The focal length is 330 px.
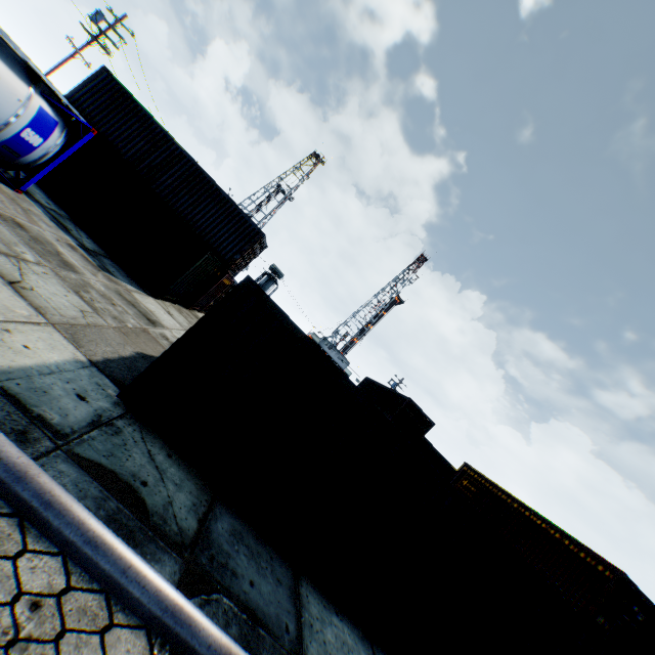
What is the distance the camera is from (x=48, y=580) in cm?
262

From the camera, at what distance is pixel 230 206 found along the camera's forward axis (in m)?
18.4

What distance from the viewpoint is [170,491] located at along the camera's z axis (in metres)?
4.68

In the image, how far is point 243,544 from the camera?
16.6ft

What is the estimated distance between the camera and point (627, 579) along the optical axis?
14039 millimetres

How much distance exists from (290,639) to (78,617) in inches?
113

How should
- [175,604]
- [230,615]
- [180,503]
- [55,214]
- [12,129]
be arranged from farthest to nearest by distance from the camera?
[55,214] > [12,129] > [180,503] > [230,615] > [175,604]

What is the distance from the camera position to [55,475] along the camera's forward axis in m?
3.41

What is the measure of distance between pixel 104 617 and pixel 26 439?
1958 millimetres

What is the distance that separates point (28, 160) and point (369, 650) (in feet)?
47.9

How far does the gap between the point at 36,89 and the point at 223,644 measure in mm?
12821

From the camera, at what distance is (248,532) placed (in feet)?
17.9

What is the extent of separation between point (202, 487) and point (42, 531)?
18.2 feet

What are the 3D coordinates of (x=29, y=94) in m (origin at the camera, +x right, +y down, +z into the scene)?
(-7.64, -5.96, 8.38)

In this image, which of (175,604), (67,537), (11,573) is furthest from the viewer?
(11,573)

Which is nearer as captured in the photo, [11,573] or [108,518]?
[11,573]

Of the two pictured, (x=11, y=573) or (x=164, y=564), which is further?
(x=164, y=564)

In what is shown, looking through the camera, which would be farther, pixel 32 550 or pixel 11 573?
pixel 11 573

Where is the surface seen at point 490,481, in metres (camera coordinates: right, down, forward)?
(11.33, 10.69, 22.73)

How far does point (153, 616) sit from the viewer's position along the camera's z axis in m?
0.61

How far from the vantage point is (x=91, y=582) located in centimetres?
287

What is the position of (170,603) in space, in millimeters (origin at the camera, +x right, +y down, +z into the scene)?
(-303, 532, 631)

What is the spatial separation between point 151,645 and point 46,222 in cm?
1293
